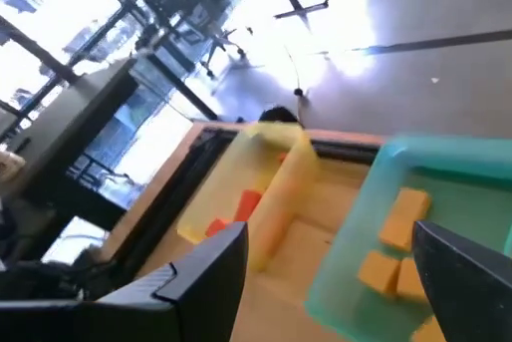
Distance of the yellow bin at (249, 169) from the gripper fingertips (millimetres)? No need to be exact.
=> 401 mm.
Could you tell me how far to the left or right the orange block at (251, 196) is from the fingers (millimetres)? No need to be exact.
=> Left by 83 mm.
How much farther forward along the approach axis is the orange block at (251, 196) than the fingertips (millimetres)? No need to be exact.
=> 314 mm.
